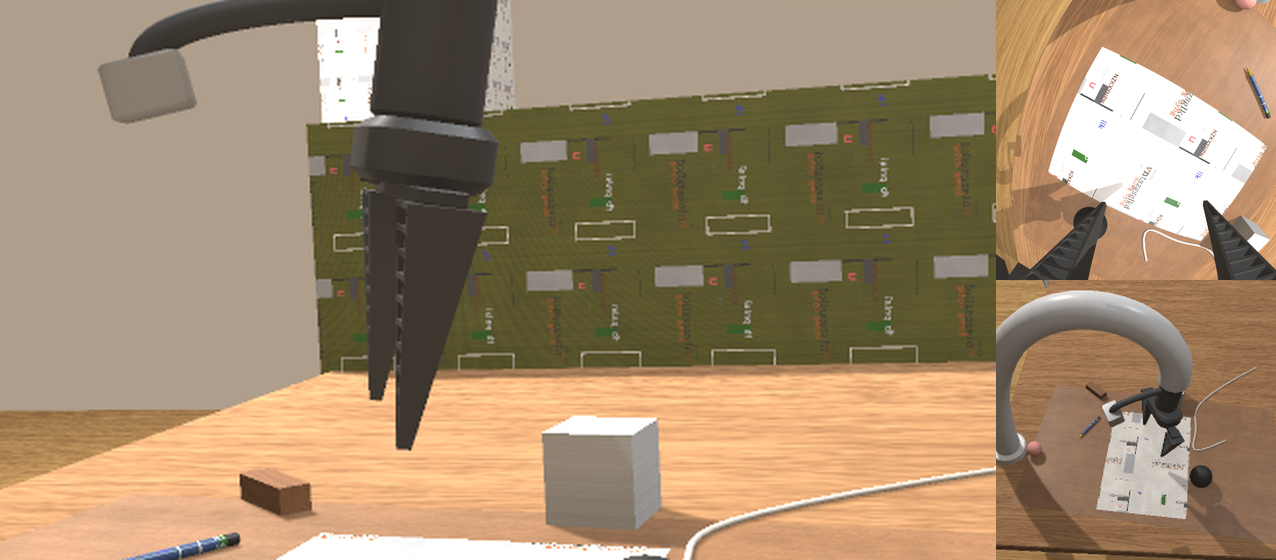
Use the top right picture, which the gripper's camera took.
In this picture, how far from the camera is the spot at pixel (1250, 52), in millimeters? 194 millimeters
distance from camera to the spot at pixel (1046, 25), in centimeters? 81.3 centimeters
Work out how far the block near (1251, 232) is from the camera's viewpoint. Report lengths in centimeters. 20.3 centimeters
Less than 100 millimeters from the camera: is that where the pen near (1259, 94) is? Nope
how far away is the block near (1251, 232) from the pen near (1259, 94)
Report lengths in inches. 8.7 inches
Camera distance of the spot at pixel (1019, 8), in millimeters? 791 millimeters
